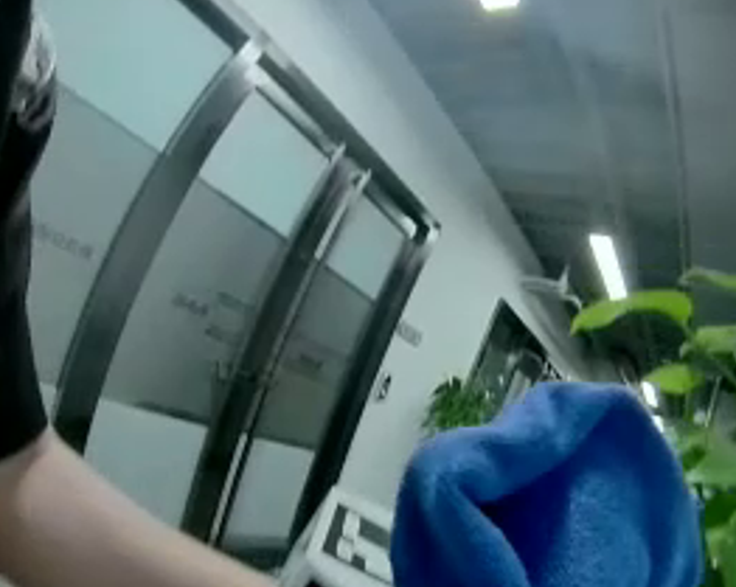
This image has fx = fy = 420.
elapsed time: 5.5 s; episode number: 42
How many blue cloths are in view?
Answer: There is one blue cloth.
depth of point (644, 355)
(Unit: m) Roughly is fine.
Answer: 4.3 meters.
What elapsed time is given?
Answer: The elapsed time is 5.5 s.
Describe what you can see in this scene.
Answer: The tilted view shows an indoor space with metal-framed glass doors set in a pale wall, under a grey ceiling with bright lights. A bunched blue cloth is close to the camera at the lower right, with green leaves beside and behind it. Part of a person's bare arm and a dark sleeve show at the left.
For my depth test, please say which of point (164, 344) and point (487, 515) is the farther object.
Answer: Point (164, 344).
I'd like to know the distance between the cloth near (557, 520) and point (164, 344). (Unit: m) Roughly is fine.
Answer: 2.4 meters.
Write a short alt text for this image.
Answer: A blue cloth held up near the camera in an indoor space with glass doors and green plants.
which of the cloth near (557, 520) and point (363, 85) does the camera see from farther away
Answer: Point (363, 85).
